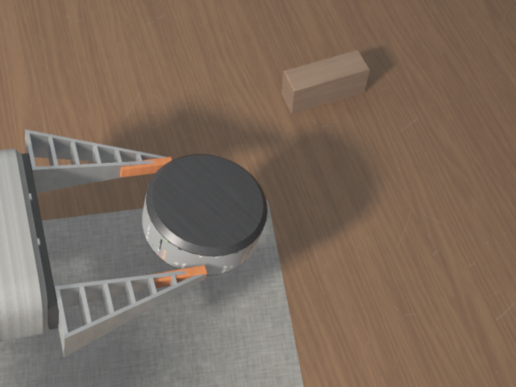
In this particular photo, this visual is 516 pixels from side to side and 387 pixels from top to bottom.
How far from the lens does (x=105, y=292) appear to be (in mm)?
466

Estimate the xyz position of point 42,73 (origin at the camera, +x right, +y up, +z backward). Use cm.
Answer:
(-20.8, 11.6, -72.4)

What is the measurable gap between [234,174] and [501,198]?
0.883 feet

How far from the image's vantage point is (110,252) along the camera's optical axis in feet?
2.058

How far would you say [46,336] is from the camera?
0.589 metres

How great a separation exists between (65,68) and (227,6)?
0.582 ft

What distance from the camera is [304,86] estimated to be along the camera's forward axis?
678 mm

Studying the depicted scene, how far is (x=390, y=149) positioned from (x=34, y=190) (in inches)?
13.17

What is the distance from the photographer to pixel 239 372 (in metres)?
0.578

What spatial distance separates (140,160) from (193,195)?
52mm

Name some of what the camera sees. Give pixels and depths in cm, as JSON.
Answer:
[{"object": "block", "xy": [324, 81], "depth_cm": 68.2}]

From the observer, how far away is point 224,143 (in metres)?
0.687

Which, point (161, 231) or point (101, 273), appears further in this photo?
point (101, 273)

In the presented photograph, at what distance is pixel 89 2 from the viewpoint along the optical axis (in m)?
0.774

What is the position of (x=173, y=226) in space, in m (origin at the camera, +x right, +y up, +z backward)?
(-0.056, -0.022, -0.496)

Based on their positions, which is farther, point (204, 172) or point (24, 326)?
point (204, 172)

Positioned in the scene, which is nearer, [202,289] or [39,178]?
[39,178]

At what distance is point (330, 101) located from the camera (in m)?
0.713
